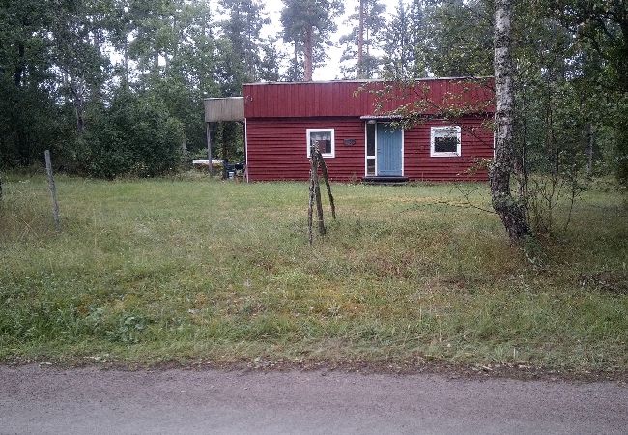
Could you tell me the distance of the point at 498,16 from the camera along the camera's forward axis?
7.98 meters

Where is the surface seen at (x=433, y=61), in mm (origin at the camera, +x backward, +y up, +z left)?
(-9797, 2734, -2091)

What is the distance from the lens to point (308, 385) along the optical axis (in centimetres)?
443

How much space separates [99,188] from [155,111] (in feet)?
26.0

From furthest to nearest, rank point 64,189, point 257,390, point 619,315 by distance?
point 64,189
point 619,315
point 257,390

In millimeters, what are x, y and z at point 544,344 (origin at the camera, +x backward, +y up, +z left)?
(-5203, -1182, -2145)

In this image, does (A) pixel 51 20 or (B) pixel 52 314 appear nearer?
(B) pixel 52 314

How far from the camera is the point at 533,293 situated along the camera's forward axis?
6625mm

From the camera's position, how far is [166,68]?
3928 cm

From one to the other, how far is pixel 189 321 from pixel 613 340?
4183mm

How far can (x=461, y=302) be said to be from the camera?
6387 mm

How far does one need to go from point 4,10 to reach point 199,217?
18.9 m

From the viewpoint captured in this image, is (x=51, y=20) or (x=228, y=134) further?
(x=228, y=134)

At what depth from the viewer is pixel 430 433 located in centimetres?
366

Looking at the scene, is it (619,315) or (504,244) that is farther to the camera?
(504,244)

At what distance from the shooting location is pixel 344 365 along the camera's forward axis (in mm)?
4816

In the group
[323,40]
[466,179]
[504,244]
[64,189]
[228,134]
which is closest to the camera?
[504,244]

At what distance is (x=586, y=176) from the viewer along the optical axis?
8.35 meters

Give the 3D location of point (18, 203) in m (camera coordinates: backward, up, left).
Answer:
(-12.67, 0.32, 6.69)

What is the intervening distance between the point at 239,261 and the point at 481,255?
11.3ft

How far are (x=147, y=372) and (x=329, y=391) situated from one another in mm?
1603

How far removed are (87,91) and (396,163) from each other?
17739 mm

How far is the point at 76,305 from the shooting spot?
6.31m
